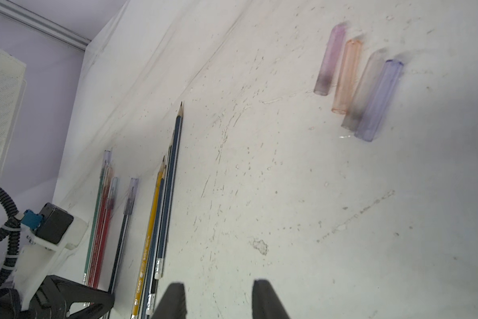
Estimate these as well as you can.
[request] How far does the pencil near (149, 233) sit to either side of the jaws (centimetres)? Answer in JSON. Count left as positive.
[reply] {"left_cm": 8.0}
[request] How far must the jaws travel forward to reach the level of the pencil near (149, 233) (centimetres)? Answer in JSON.
[reply] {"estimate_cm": 17.6}
